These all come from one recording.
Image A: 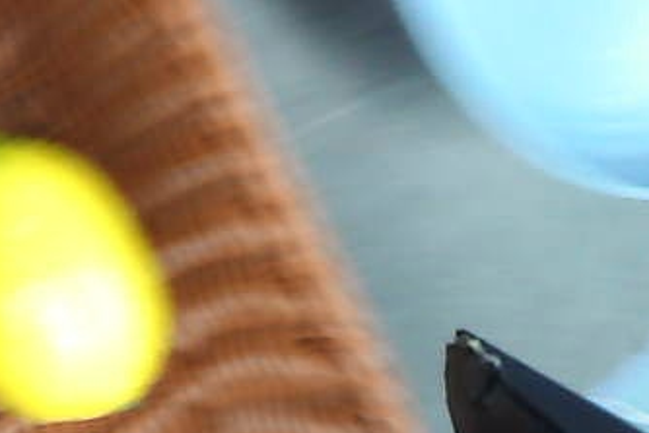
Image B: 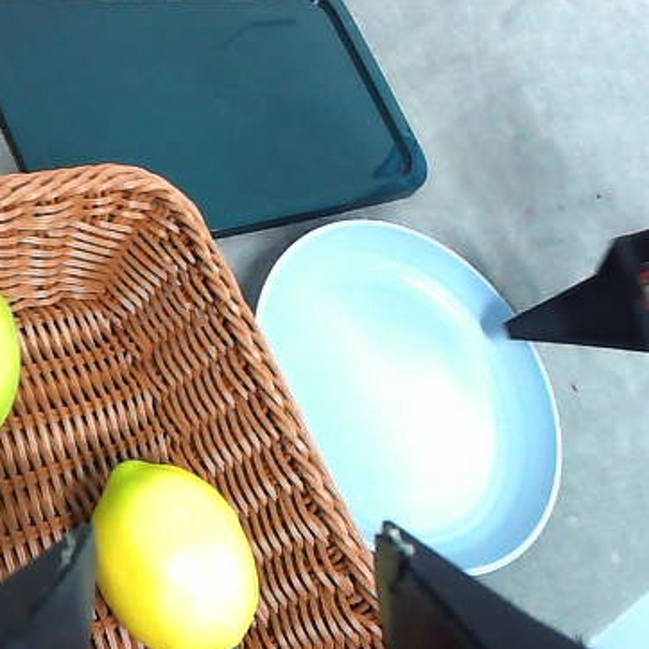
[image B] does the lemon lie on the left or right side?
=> left
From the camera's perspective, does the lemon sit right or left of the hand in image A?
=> left
